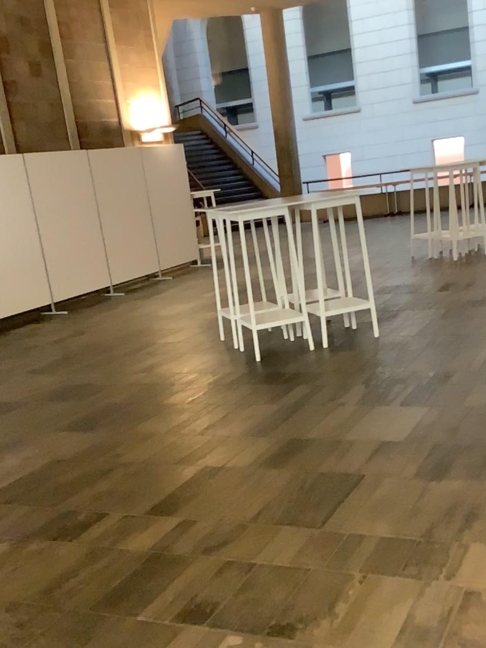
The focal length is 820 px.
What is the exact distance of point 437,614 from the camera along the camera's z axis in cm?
257

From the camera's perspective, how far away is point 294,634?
2.58 m

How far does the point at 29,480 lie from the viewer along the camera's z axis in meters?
4.30

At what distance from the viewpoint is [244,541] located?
3.28 m

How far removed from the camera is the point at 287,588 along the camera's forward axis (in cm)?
287

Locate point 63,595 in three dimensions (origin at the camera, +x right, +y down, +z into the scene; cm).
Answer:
(-67, 102, 303)

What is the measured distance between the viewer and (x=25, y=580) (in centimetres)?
320

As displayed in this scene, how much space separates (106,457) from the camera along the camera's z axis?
177 inches

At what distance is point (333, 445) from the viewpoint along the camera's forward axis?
425 cm

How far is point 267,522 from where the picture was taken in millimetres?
3433

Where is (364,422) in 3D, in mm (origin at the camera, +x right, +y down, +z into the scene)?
(681, 554, 4552)
